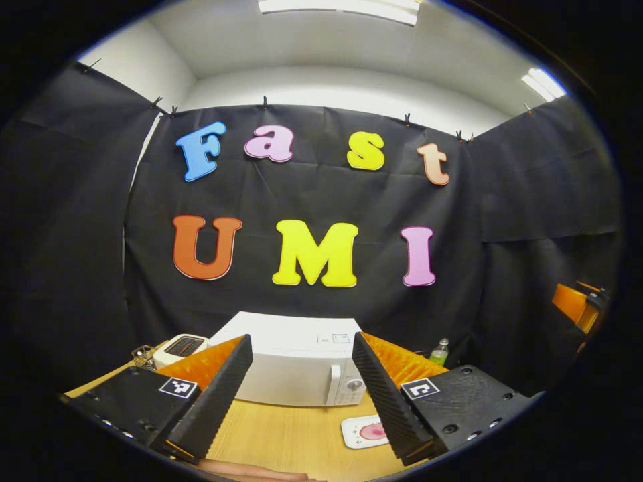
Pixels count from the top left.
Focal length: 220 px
Is pixel 271,97 or pixel 181,300 the nearer one?
pixel 181,300
Is pixel 412,296 or pixel 166,242 the nearer one?
pixel 166,242
Is pixel 205,307 or pixel 258,104 the nearer one?
pixel 205,307
Could you work out the distance between pixel 181,300 and pixel 166,242?
11.3 in
From where this photo was taken, how far away is pixel 251,298?
30.3 in
